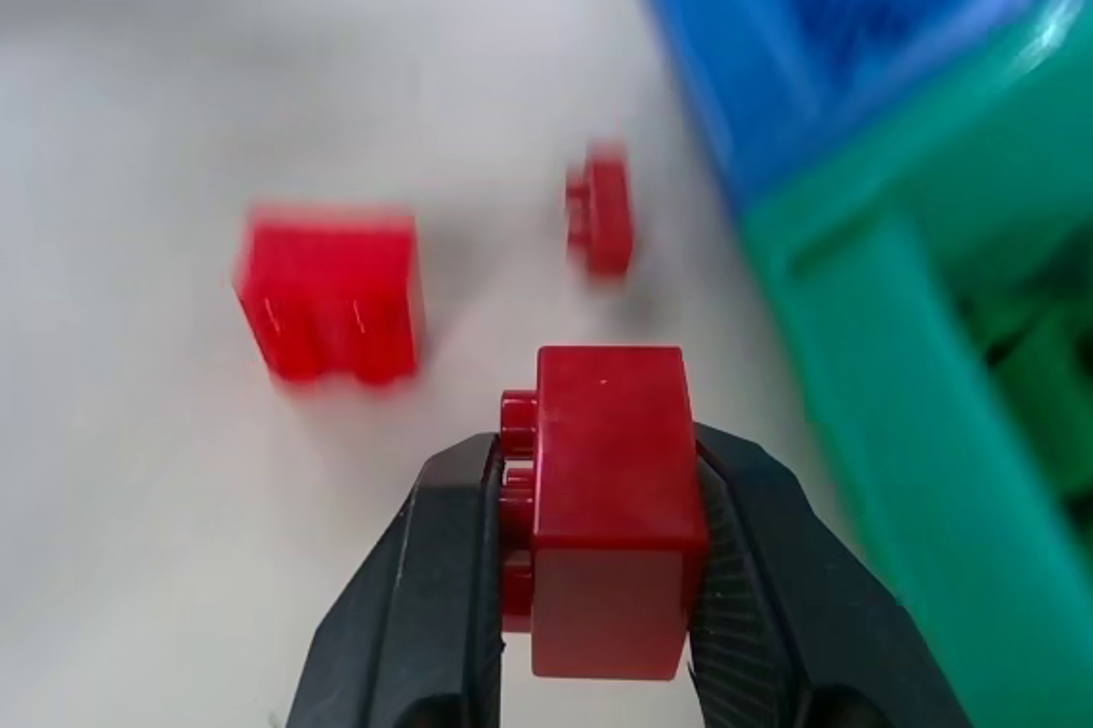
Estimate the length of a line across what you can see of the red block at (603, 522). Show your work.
Physical size ≈ 4.0 cm
Edge pixels: (603, 346), (603, 679)
Size in the image = 679 - 346 = 333 px
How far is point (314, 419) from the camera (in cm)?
16.9
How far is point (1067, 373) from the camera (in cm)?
14.7
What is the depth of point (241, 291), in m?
0.142
